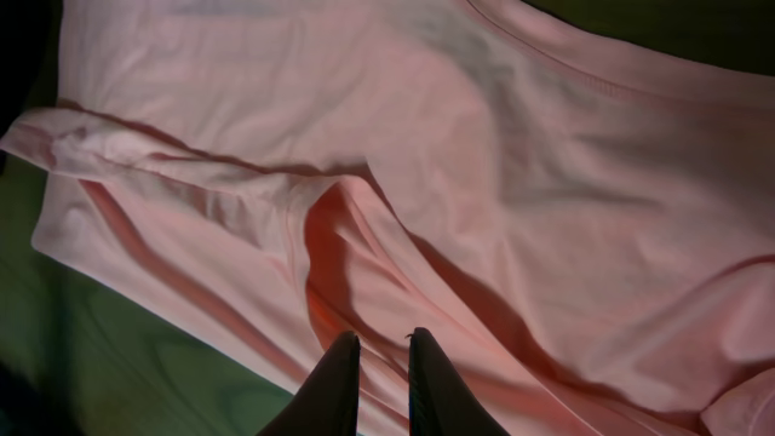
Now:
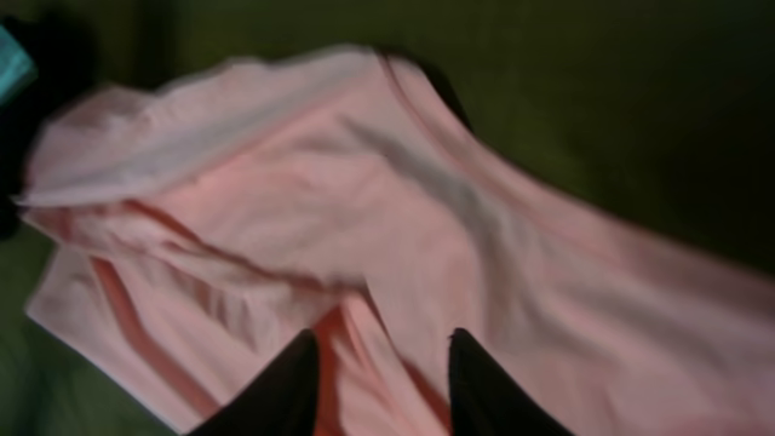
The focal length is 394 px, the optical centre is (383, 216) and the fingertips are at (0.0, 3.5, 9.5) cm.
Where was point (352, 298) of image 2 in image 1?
[352, 179]
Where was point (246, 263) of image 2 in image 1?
[237, 161]
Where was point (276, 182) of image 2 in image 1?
[259, 66]
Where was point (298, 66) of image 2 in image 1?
out of view
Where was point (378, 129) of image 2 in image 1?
out of view
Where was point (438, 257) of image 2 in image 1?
[443, 119]
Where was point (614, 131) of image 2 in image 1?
out of view
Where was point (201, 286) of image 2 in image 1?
[195, 190]
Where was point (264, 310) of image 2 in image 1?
[261, 203]
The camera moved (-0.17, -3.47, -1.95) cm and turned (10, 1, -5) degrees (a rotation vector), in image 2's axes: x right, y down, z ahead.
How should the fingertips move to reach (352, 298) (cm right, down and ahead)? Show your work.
Match in image 1: (352, 179)
Lens distortion: small
With the camera's turn undone = (352, 179) rotated by (-10, -1, 5) degrees = (345, 245)
Disparity in y = 245 − 298 = -53 px
Pixels from centre = 245 − 216 = 29 px
Depth = (focal length × move down − pixels from centre × move ahead) / disparity = (394 × (-3.47) − 29 × (-1.95)) / (-53) = (-1367.18 − (-56.55)) / (-53) = -1310.63 / (-53) = 24.7 cm
Right of the camera = (x − centre x) × depth / focal length = (352 − 383) × 24.7 / 394 = -1.9 cm
Down from the camera = (y − centre y) × depth / focal length = (298 − 216) × 24.7 / 394 = 5.1 cm
Offset = (right, down, depth) − fingertips = (-1.9, 5.1, 24.7) − (0.0, 3.5, 9.5) = (-1.9, 1.6, 15.2) cm
Would closing now pinch that exact spot? no
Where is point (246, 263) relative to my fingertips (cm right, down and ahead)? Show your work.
Match in image 1: (237, 161)
Lens distortion: small
With the camera's turn undone = (237, 161) rotated by (-10, -1, 5) degrees = (233, 217)
Disparity in y = 217 − 263 = -46 px
Pixels from centre = 217 − 216 = 1 px
Depth = (focal length × move down − pixels from centre × move ahead) / disparity = (394 × (-3.47) − 1 × (-1.95)) / (-46) = (-1367.18 − (-1.95)) / (-46) = -1365.23 / (-46) = 29.7 cm
Right of the camera = (x − centre x) × depth / focal length = (246 − 383) × 29.7 / 394 = -10.3 cm
Down from the camera = (y − centre y) × depth / focal length = (263 − 216) × 29.7 / 394 = 3.5 cm
Offset = (right, down, depth) − fingertips = (-10.3, 3.5, 29.7) − (0.0, 3.5, 9.5) = (-10.3, 0.0, 20.2) cm
Would closing now pinch that exact spot? no
